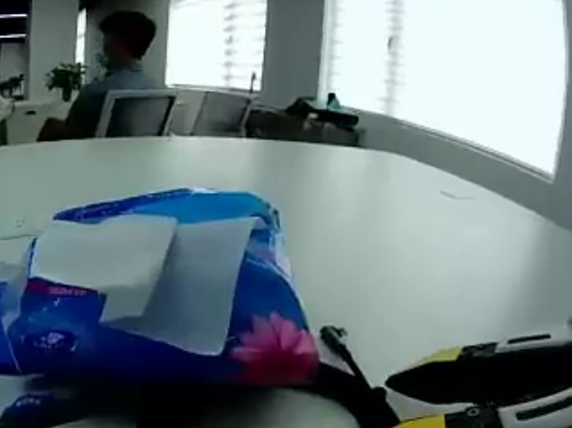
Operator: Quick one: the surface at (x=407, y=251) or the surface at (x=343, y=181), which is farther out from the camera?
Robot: The surface at (x=343, y=181)
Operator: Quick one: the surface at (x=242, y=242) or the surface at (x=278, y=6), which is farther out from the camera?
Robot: The surface at (x=278, y=6)
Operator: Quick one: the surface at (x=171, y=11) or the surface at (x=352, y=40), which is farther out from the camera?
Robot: The surface at (x=171, y=11)
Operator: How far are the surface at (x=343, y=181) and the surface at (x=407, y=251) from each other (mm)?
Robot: ~368 millimetres
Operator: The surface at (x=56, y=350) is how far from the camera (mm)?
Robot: ~127 millimetres
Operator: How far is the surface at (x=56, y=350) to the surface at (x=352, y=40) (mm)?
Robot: ~2920 millimetres
